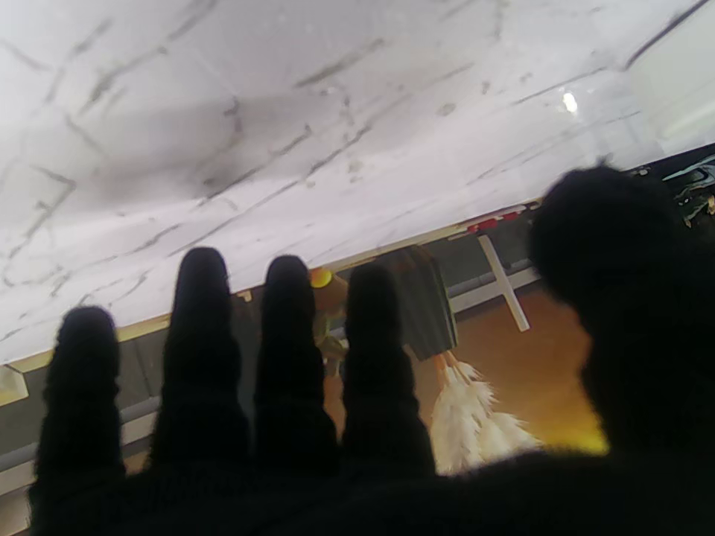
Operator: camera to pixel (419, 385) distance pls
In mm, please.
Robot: about 693 millimeters
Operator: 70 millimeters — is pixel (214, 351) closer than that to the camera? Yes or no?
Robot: no
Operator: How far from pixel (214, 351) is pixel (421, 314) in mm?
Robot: about 624 millimeters
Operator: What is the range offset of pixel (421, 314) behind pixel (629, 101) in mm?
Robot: about 465 millimeters
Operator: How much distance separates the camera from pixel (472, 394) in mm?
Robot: about 715 millimeters
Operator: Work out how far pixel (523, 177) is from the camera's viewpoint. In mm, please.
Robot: about 331 millimeters
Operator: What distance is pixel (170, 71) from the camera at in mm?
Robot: about 83 millimeters
